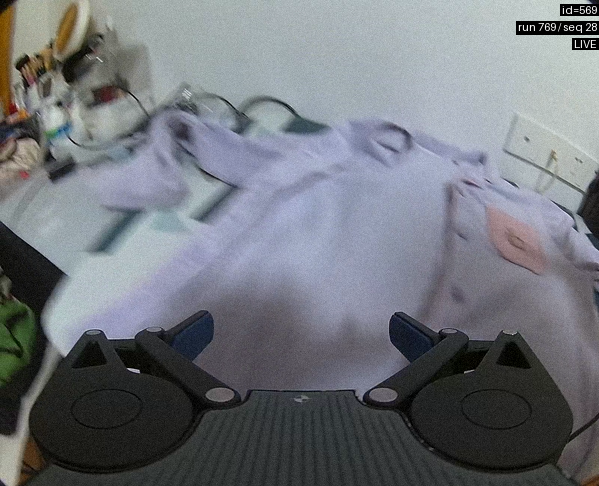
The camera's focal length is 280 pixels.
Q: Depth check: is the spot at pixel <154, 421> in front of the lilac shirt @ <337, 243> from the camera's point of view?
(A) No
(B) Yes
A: (B) Yes
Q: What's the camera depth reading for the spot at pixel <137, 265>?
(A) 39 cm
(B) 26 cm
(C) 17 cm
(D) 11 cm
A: (B) 26 cm
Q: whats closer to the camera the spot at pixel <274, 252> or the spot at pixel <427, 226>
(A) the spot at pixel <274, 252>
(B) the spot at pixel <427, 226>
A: (A) the spot at pixel <274, 252>
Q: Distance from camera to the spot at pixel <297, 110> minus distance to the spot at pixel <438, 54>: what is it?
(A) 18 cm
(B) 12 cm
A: (A) 18 cm
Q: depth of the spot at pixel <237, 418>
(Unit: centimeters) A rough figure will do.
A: 5 cm
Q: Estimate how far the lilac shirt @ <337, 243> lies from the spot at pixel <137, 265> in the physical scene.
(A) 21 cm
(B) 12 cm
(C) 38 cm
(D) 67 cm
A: (A) 21 cm
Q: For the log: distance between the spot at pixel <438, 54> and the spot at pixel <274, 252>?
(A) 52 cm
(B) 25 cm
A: (A) 52 cm
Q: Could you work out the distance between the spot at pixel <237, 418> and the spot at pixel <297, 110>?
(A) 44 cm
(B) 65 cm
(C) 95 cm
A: (B) 65 cm
